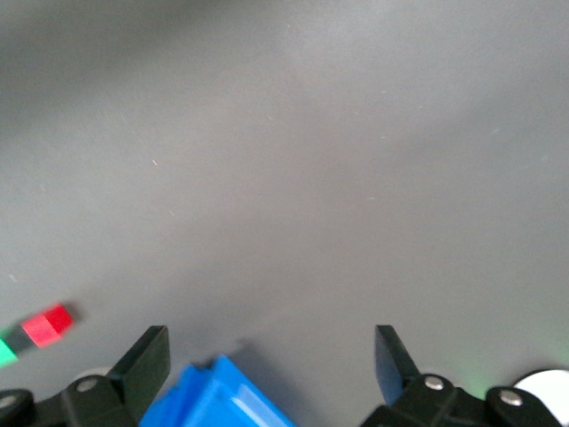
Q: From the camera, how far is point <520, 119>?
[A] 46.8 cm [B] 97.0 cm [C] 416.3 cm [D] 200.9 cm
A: A
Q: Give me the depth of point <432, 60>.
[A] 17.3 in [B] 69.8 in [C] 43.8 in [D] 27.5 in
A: A
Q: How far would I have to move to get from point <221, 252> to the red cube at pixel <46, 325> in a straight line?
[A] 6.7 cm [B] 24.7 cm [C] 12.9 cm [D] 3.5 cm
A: B
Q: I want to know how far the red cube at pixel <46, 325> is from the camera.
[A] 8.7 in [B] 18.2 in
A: B
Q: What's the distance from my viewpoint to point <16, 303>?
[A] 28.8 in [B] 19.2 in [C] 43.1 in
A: B
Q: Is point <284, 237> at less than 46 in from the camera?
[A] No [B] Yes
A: B
